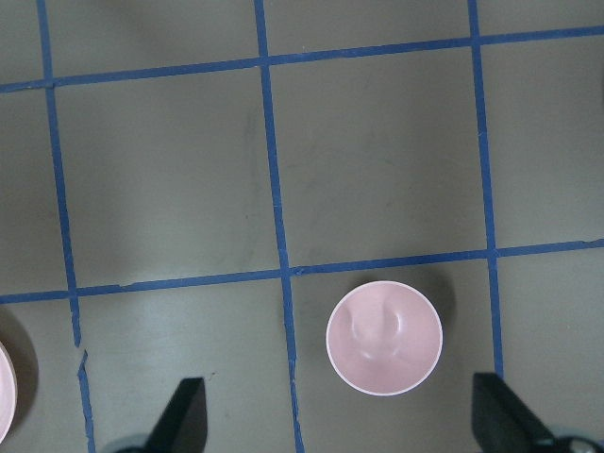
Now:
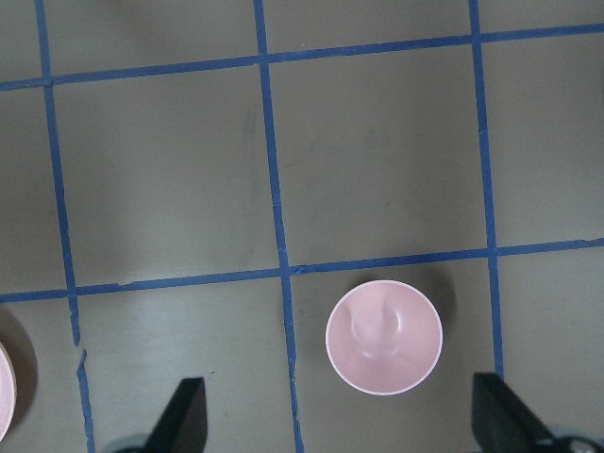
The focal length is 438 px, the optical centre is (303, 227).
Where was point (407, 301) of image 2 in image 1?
[407, 302]
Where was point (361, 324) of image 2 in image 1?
[362, 325]
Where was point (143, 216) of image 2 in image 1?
[144, 217]
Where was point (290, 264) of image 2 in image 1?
[290, 265]
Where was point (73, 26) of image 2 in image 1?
[74, 28]
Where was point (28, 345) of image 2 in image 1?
[29, 346]
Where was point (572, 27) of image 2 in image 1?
[571, 30]
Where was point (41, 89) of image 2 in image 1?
[42, 91]
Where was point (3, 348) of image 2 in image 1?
[4, 349]
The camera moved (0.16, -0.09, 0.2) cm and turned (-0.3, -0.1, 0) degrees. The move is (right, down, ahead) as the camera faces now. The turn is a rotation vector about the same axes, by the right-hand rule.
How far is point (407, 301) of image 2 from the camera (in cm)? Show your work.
Same point in image 1: (407, 302)
Lens distortion: small
Without the rotation = (407, 302) rotated by (0.3, 0.1, 0) degrees = (408, 300)
Parallax in x = 408 - 407 = 1 px, too small to triangulate
Estimated depth ~ 47.8 cm
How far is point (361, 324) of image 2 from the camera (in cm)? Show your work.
Same point in image 1: (362, 325)
Lens distortion: small
Without the rotation = (362, 325) rotated by (0.3, 0.1, 0) degrees = (363, 323)
Parallax in x = 363 - 361 = 2 px, too small to triangulate
Estimated depth ~ 49.4 cm
